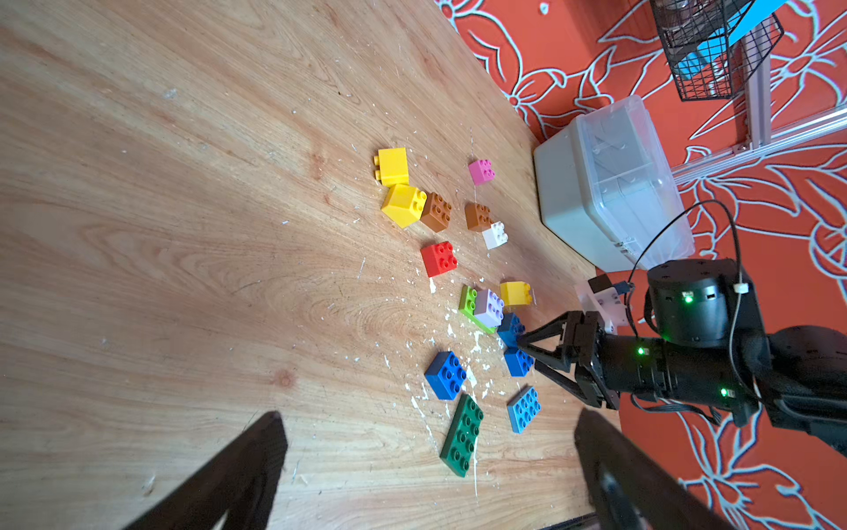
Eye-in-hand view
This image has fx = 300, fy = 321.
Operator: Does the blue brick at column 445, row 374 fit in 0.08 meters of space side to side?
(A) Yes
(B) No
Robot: A
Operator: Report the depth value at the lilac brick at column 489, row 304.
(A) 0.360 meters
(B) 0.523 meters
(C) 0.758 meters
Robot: A
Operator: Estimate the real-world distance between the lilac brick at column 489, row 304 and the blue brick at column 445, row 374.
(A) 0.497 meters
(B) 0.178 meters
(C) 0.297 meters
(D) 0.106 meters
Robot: D
